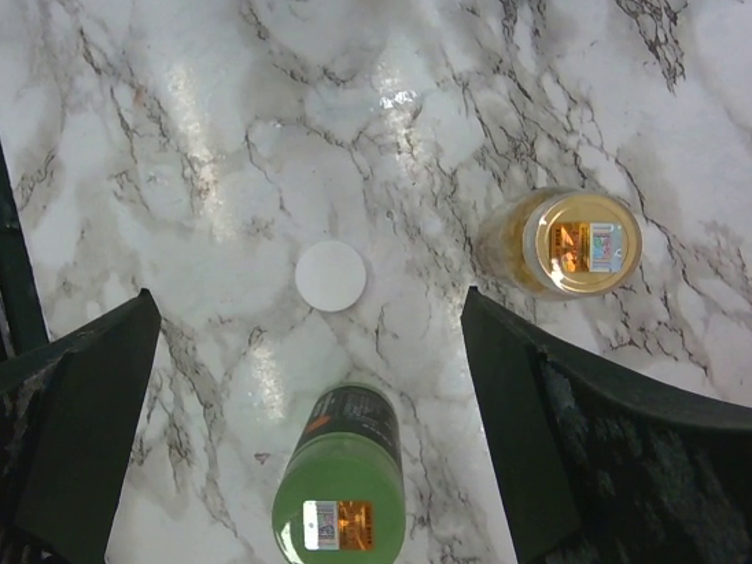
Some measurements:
From the fingertips, the distance to the green bottle comes to 0.089 m.
The gold lid lies roughly 0.113 m from the fingertips.
To line the gripper up with the white cap, it needs to move 0.007 m to the right.
To be level with the white cap, the gripper must still advance 0.093 m.
